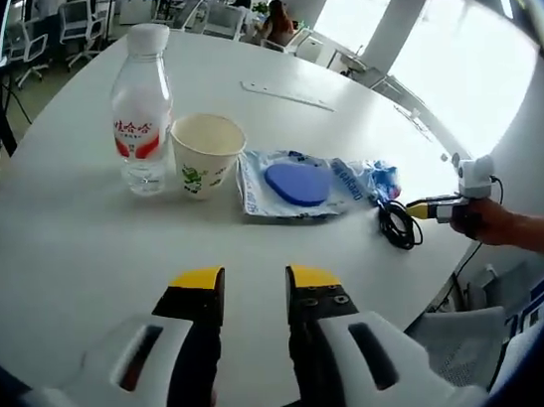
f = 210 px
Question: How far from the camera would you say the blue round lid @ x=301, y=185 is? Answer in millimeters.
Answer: 290 mm.

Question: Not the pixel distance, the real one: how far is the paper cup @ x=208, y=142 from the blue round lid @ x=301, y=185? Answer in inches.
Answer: 5.6 in.

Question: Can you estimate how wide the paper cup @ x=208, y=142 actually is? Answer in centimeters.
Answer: 6.7 cm.

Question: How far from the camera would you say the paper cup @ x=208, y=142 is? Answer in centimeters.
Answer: 22.5 cm.

